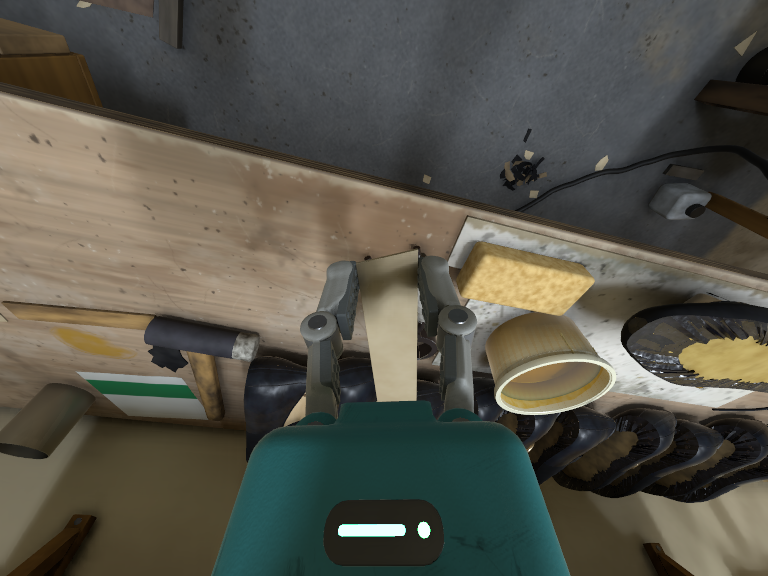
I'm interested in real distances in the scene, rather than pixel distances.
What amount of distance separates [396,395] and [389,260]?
4.76 inches

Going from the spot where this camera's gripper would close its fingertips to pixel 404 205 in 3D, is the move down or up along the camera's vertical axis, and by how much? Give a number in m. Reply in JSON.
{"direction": "up", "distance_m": 0.068}

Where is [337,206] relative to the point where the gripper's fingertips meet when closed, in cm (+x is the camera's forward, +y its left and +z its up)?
(10.9, 4.1, 6.8)

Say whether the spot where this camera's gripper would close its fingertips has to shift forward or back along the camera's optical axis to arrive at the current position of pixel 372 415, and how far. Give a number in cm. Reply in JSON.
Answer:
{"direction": "back", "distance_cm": 5.8}

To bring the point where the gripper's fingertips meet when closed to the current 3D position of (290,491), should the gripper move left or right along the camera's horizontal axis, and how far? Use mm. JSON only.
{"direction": "left", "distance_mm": 18}

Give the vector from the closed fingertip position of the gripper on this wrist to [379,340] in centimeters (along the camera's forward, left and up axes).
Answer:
(3.6, 0.4, -3.0)

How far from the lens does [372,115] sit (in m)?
0.632

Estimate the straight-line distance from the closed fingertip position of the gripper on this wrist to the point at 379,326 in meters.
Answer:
0.036

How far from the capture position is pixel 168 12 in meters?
0.508

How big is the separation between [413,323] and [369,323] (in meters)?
0.024

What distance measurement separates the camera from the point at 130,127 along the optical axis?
191 mm

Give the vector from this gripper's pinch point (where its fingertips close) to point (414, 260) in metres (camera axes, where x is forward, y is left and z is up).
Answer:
(-0.001, -0.012, 0.012)

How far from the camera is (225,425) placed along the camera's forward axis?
20.80 inches

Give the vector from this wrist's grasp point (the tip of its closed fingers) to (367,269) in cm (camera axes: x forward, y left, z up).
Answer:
(0.2, 0.9, 0.8)

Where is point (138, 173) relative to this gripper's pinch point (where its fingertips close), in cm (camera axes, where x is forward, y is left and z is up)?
(9.2, 19.2, 8.8)

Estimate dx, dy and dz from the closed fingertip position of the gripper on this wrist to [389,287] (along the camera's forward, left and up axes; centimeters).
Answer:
(0.9, -0.1, 0.0)

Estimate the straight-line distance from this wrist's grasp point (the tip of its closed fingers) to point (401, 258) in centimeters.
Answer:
1.4

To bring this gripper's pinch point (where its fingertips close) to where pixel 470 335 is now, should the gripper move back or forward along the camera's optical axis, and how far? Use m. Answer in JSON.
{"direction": "back", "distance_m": 0.028}

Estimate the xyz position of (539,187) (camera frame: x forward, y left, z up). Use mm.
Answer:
(739, -419, 271)
